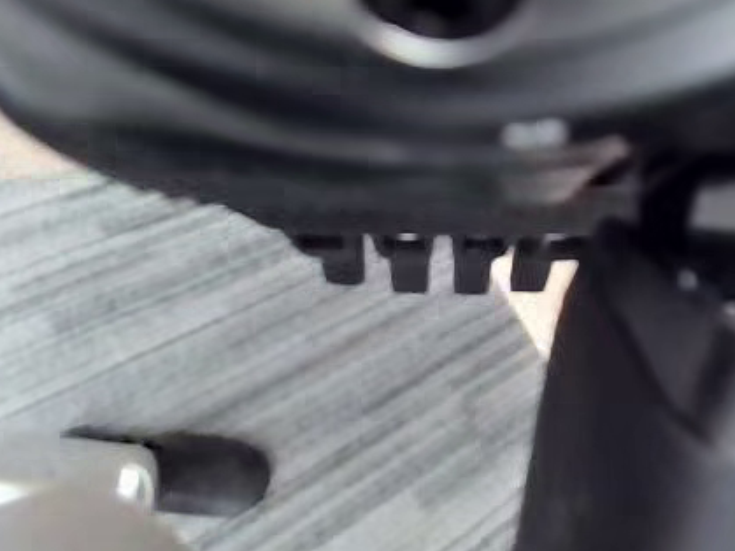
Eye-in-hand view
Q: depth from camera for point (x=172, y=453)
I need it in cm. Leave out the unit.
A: 51.9
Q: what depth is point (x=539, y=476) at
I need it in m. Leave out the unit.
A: 0.057
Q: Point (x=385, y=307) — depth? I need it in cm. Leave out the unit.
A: 61.7
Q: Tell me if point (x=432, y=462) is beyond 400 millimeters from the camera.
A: yep
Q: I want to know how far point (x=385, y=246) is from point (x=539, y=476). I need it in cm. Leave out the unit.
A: 8.1
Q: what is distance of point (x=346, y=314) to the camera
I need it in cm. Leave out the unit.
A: 60.8
